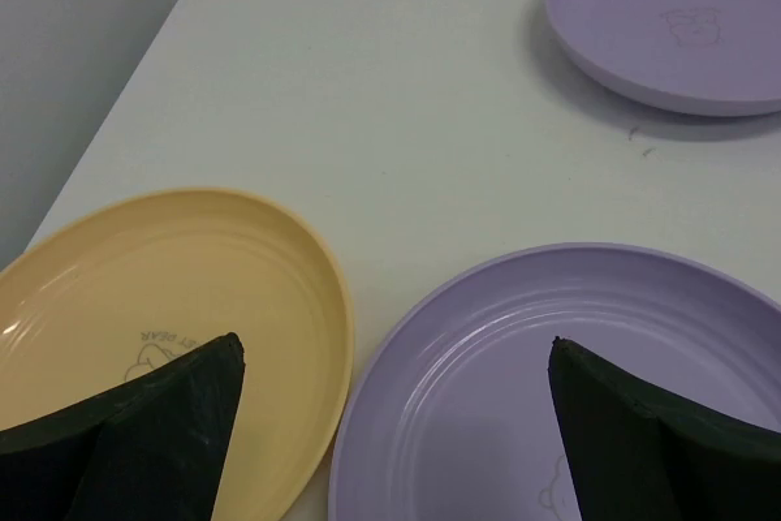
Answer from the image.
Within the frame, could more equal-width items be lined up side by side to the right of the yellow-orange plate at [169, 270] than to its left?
yes
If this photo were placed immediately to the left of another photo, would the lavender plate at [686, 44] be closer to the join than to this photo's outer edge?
yes
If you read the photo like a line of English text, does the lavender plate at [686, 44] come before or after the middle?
after
